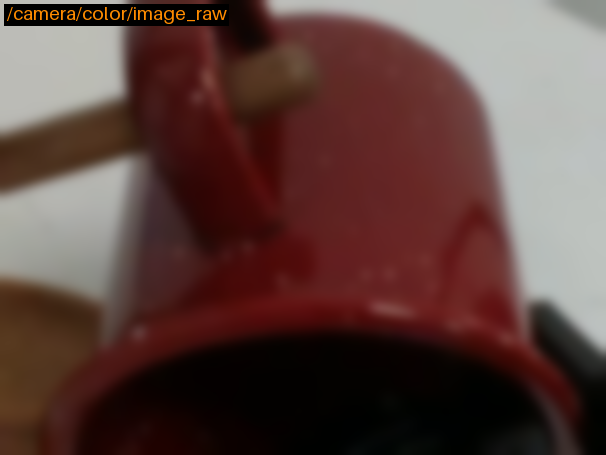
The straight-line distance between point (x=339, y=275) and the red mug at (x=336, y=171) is 3 cm.
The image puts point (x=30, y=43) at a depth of 39 cm.
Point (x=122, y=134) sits 15 cm from the camera.
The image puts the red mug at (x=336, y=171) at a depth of 15 cm.
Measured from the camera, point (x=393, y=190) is 15 cm away.
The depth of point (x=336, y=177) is 15 cm.
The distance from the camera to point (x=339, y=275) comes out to 13 cm.
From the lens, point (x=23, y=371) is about 27 cm away.
